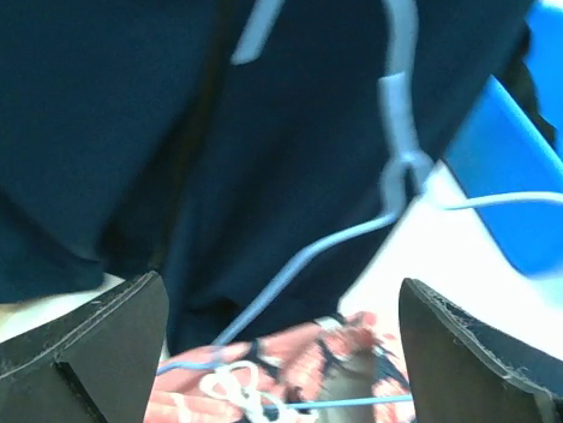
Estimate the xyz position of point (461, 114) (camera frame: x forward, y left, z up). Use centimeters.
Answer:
(25.1, -8.7, 4.7)

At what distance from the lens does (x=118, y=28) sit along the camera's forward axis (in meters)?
0.216

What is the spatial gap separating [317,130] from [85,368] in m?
0.181

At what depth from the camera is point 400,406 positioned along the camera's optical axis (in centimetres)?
32.0

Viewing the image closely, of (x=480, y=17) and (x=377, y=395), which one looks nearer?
(x=480, y=17)

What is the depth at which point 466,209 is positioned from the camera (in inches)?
22.93

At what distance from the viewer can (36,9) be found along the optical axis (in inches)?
8.29

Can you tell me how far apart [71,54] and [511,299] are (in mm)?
461

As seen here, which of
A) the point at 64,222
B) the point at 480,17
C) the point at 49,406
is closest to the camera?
the point at 49,406

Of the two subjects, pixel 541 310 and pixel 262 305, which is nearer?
pixel 262 305

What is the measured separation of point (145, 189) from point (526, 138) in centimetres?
36.8

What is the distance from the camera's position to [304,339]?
0.367m

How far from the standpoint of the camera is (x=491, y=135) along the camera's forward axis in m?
0.537

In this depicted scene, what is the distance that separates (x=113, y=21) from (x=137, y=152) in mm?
64

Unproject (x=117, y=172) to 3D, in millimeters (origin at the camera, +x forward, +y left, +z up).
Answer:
(262, 82, 19)

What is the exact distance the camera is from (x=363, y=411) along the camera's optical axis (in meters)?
0.343

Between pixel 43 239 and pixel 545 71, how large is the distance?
2.438 feet

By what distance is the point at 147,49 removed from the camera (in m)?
0.223

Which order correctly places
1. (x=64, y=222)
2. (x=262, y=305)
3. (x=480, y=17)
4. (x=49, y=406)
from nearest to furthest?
(x=49, y=406) → (x=480, y=17) → (x=64, y=222) → (x=262, y=305)

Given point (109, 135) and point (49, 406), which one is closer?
point (49, 406)

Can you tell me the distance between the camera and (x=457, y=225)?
56.1 centimetres

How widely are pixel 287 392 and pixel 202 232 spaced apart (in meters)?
0.124

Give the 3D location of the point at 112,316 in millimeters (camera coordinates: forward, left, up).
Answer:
(110, 36, -22)
